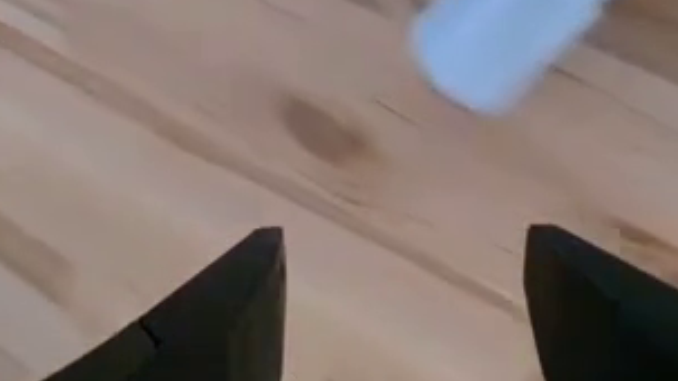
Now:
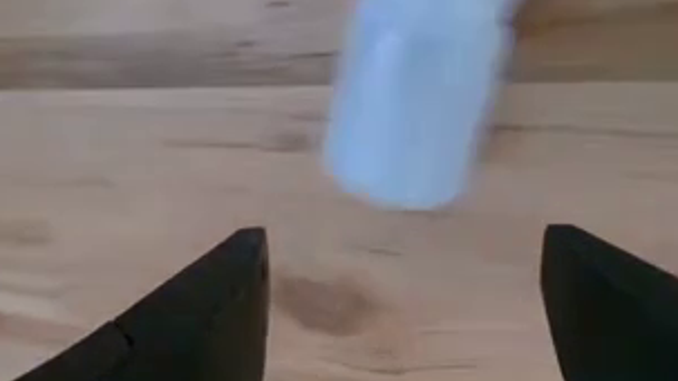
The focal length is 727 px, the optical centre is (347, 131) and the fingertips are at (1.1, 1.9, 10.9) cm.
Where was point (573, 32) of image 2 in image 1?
[643, 24]
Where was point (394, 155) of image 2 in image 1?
[477, 64]
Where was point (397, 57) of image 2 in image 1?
out of view
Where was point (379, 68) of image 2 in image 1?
out of view
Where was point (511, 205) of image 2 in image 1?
[534, 130]
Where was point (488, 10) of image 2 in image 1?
out of view
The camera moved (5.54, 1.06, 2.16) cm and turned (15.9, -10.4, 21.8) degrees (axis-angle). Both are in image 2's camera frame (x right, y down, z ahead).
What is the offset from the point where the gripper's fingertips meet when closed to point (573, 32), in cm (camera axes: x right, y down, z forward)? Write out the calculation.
In image 1: (643, 24)
Lens distortion: small
Without the rotation = (643, 24) rotated by (-15.9, 10.4, -21.8) degrees = (770, 86)
Shift in x = 770 − 573 = 197 px
Pixels from centre = 770 − 347 = 423 px
Depth = (focal length × move right − pixels from centre × move ahead) ÷ shift = (727 × 5.54 − 423 × 2.16) ÷ 197 = (4027.58 − 913.68) ÷ 197 = 3113.9 ÷ 197 = 15.8 cm
Right of the camera = (x − centre x) × depth ÷ focal length = (573 − 347) × 15.8 ÷ 727 = 4.9 cm
Down from the camera = (y − centre y) × depth ÷ focal length = (32 − 131) × 15.8 ÷ 727 = -2.2 cm
From the fingertips = (right, down, depth) − fingertips = (4.9, -2.2, 15.8) − (1.1, 1.9, 10.9) = (3.8, -4.1, 4.9) cm
Would closing now pinch that exact spot? no
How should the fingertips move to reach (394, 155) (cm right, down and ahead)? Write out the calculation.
In image 1: (477, 64)
Lens distortion: small
Without the rotation = (477, 64) rotated by (-15.9, 10.4, -21.8) degrees = (620, 192)
Shift in x = 620 − 394 = 226 px
Pixels from centre = 620 − 347 = 273 px
Depth = (focal length × move right − pixels from centre × move ahead) ÷ shift = (727 × 5.54 − 273 × 2.16) ÷ 226 = (4027.58 − 589.68) ÷ 226 = 3437.9 ÷ 226 = 15.2 cm
Right of the camera = (x − centre x) × depth ÷ focal length = (394 − 347) × 15.2 ÷ 727 = 1.0 cm
Down from the camera = (y − centre y) × depth ÷ focal length = (155 − 131) × 15.2 ÷ 727 = 0.5 cm
From the fingertips = (right, down, depth) − fingertips = (1.0, 0.5, 15.2) − (1.1, 1.9, 10.9) = (-0.1, -1.4, 4.3) cm
Would closing now pinch that exact spot? no
